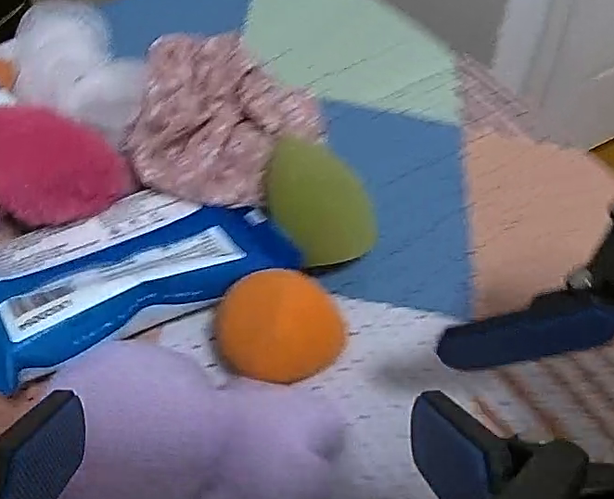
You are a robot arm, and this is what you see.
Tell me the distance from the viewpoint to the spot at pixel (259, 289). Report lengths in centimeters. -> I'd say 24.1 centimeters.
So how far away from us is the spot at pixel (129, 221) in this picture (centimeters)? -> The depth is 27.8 centimeters.
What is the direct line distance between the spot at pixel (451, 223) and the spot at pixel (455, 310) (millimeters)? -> Looks like 48 millimeters.
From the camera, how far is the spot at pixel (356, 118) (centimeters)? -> The camera is 35.2 centimeters from the spot at pixel (356, 118).
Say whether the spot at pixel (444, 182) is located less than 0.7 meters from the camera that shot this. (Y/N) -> Y
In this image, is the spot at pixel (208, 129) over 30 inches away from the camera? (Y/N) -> N
